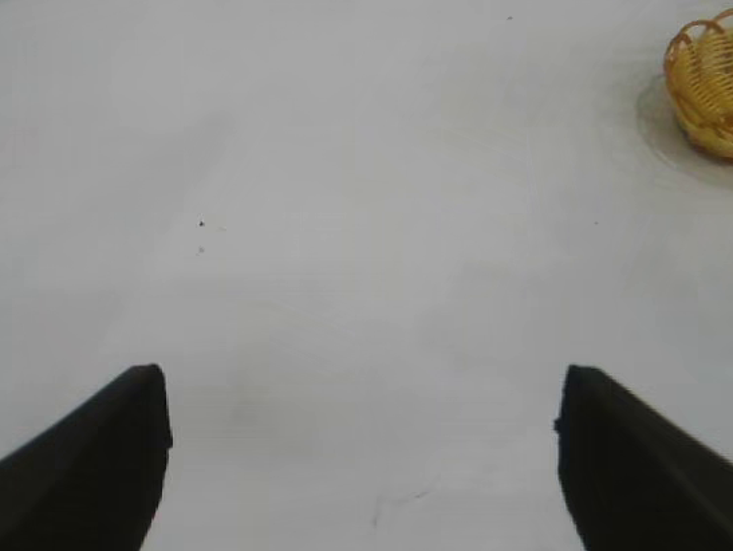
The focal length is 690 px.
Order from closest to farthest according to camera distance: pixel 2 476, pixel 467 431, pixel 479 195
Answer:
pixel 2 476, pixel 467 431, pixel 479 195

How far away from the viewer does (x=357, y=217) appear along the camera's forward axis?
431 millimetres

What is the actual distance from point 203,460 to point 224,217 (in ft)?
0.502

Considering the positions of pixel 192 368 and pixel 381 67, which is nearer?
pixel 192 368

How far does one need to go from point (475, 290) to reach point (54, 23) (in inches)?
15.47

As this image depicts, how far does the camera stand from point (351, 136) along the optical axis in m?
0.470

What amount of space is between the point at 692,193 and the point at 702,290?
0.073 meters

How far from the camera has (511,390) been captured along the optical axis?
0.367 meters

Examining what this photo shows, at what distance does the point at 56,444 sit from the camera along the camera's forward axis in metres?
0.092

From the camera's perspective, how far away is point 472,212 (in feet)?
1.418

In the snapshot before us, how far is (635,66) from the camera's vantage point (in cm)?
50.4

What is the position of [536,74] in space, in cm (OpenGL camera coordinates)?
(12.3, 14.6, -50.1)

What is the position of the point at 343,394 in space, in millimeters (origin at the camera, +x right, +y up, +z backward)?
(-12, -63, -367)

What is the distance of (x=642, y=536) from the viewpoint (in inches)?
3.68

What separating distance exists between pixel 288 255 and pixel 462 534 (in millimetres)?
184

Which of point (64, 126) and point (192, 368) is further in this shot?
point (64, 126)

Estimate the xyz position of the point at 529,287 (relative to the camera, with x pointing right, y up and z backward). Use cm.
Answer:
(9.5, -0.7, -40.2)

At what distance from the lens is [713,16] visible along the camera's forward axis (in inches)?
21.08

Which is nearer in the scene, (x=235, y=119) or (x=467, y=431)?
(x=467, y=431)

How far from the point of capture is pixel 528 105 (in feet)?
1.587

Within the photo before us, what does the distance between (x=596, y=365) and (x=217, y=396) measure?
203 mm

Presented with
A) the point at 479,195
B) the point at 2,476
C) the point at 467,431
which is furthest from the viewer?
the point at 479,195

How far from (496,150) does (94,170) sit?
0.872 feet
